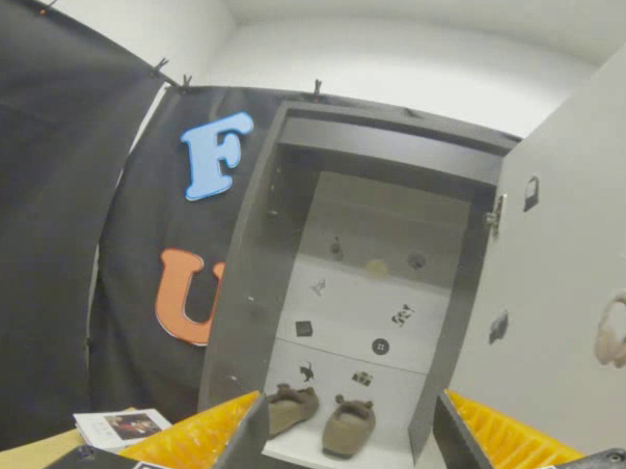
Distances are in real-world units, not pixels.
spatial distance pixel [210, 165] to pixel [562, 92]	1.57 meters
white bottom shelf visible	yes
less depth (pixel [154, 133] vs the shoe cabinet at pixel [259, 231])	the shoe cabinet at pixel [259, 231]
